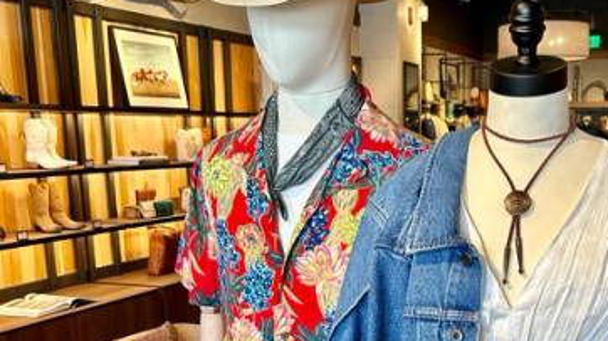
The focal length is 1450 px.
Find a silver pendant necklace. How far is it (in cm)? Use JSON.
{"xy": [519, 195], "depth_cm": 222.3}
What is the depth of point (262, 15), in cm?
228.5
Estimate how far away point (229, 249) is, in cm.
245.9
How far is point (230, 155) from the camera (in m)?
2.465
